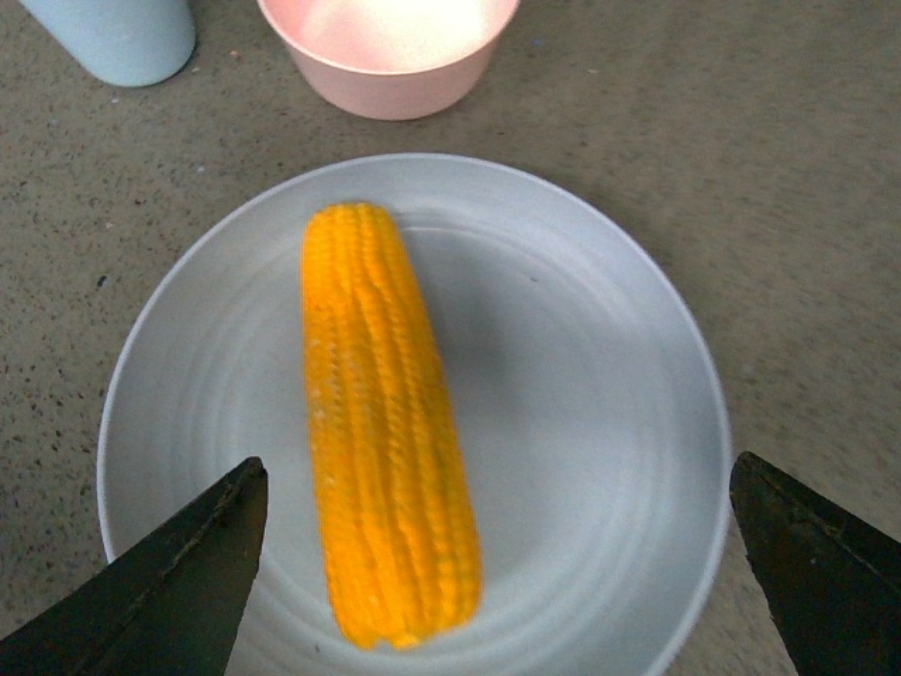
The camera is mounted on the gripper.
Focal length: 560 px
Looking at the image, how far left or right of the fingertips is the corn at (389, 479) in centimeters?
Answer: 2.7 to the left
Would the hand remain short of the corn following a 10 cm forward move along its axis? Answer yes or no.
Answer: No.
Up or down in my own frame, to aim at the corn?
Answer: down
